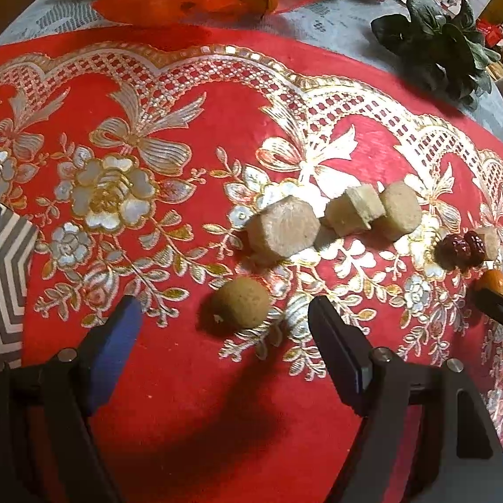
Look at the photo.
Q: Determine whether the small brown round fruit at 240,301 is wider than 4cm.
A: No.
Q: Find the distance between the striped tray at 8,283 and the camera.
A: It's about 10.1cm away.
Q: Along the viewing direction, how far away is the small brown round fruit at 240,301?
A: The camera is 11.2cm from the small brown round fruit at 240,301.
